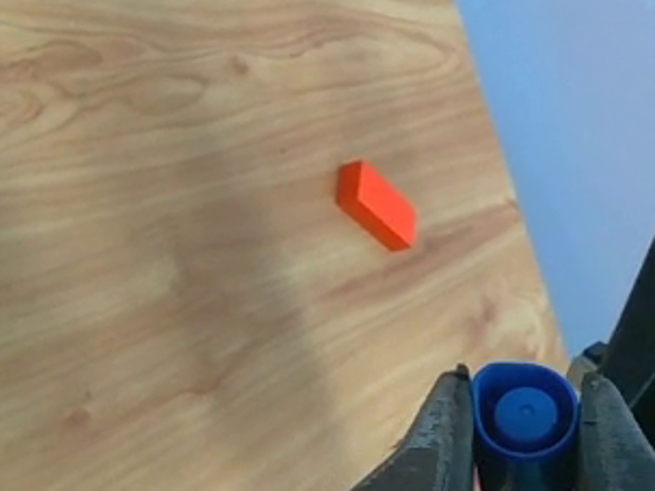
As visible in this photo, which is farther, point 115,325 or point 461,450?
point 115,325

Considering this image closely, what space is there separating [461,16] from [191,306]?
41.6cm

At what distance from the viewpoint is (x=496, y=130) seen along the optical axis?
0.658 meters

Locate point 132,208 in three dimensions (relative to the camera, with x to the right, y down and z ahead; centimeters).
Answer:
(-6.8, -1.3, 36.5)

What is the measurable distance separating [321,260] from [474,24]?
328 millimetres

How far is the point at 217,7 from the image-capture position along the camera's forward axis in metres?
0.436

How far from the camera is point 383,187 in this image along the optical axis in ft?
1.603

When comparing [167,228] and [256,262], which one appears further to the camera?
[256,262]

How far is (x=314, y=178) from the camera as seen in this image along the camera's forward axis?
465 millimetres

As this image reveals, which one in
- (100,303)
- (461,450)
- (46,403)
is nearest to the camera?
(461,450)

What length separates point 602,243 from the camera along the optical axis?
690mm

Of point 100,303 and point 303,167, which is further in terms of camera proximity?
point 303,167

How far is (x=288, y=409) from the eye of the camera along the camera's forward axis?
0.406m

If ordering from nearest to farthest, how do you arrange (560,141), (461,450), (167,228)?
(461,450) < (167,228) < (560,141)

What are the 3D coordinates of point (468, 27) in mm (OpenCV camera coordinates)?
(107, -165, 709)

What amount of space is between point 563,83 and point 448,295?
230 mm

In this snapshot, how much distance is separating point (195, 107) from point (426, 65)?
227 millimetres

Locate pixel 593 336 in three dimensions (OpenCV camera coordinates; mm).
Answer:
(206, 70, 707)

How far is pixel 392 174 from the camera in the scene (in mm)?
527

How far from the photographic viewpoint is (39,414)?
0.312 meters

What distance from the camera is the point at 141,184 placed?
0.373 meters

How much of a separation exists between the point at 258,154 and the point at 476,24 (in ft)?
1.091

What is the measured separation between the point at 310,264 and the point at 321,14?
0.471 feet
